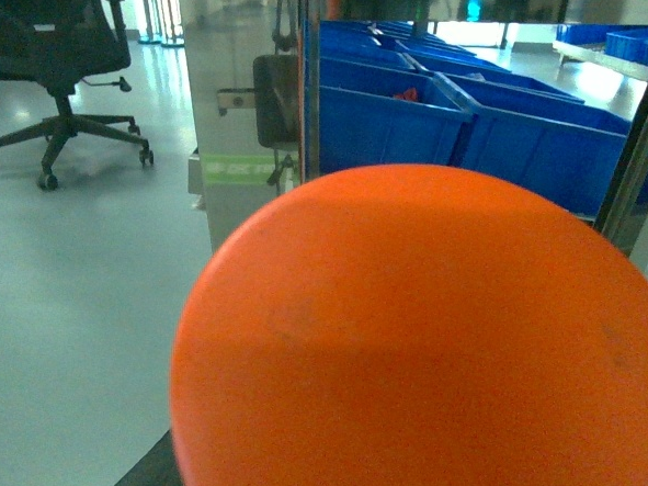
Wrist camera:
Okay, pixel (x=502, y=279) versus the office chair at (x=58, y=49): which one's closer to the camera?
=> pixel (x=502, y=279)
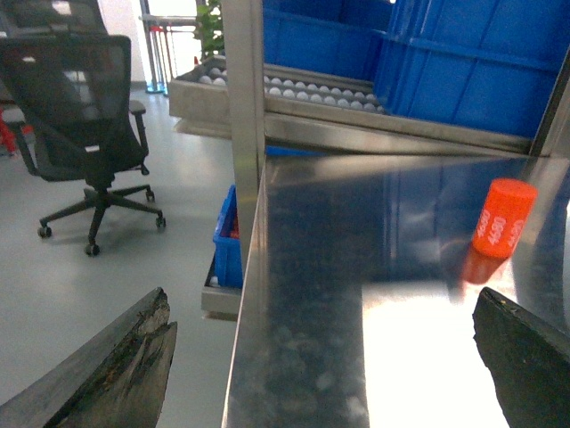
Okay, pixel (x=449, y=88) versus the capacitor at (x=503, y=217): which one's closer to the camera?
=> capacitor at (x=503, y=217)
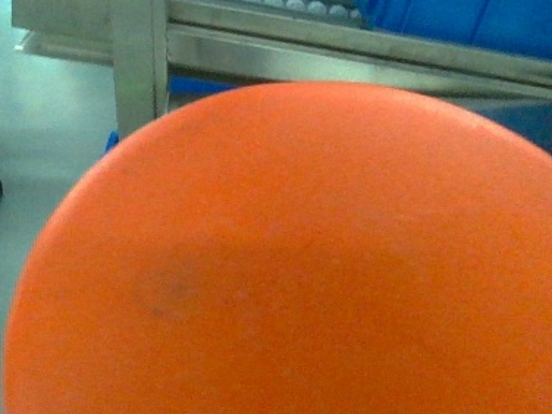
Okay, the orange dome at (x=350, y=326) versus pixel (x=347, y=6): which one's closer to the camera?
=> orange dome at (x=350, y=326)
